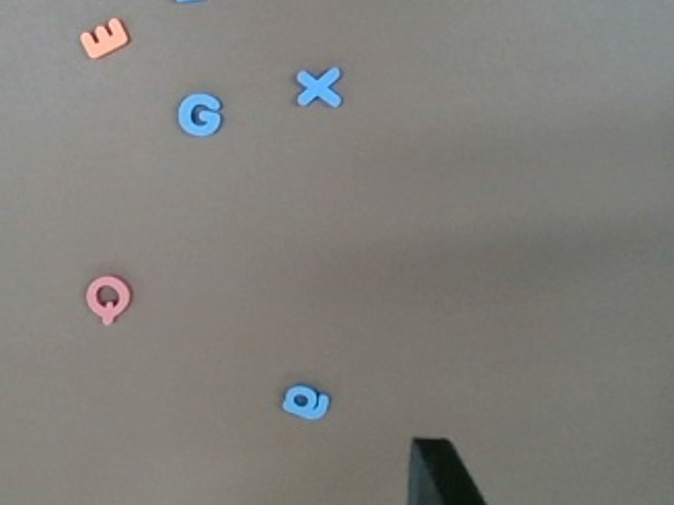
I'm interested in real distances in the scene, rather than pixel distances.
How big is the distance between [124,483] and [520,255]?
0.363 meters

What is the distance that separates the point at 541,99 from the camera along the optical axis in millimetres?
616

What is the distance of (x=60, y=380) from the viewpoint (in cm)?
62.1

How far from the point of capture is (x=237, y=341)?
2.066ft

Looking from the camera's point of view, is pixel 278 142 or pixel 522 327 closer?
pixel 278 142

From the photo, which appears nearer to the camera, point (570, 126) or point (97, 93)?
point (97, 93)

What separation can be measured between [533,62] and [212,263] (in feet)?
0.938

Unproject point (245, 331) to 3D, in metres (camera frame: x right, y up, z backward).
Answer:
(-0.072, -0.061, -0.629)

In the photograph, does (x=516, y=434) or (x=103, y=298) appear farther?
(x=516, y=434)

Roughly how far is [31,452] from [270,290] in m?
0.234

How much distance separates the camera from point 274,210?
2.004 ft

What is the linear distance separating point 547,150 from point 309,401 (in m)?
0.266

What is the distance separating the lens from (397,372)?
0.650 meters

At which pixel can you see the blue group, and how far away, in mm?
(200, 113), 586 mm

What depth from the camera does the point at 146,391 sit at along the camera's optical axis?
2.068 ft

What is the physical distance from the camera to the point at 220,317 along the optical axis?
24.58 inches

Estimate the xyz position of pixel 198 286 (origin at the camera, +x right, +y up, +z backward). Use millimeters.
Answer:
(-108, -26, -617)

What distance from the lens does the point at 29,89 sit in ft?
1.868
